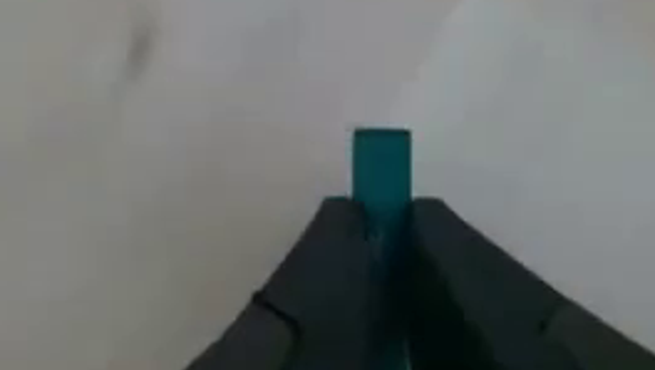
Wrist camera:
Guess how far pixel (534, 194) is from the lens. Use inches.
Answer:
Roughly 5.4 inches
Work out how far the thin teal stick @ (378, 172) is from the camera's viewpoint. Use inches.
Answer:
Roughly 4.1 inches
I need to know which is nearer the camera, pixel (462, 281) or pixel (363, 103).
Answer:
Pixel (462, 281)
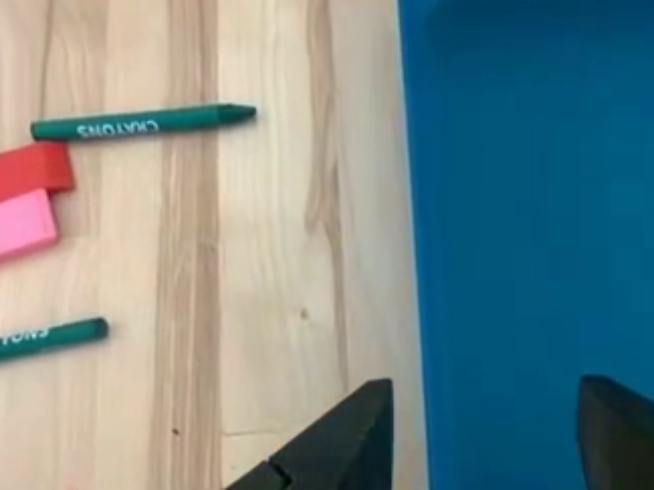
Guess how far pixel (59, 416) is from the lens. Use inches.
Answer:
Roughly 9.8 inches
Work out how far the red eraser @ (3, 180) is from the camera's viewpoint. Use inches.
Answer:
Roughly 10.8 inches
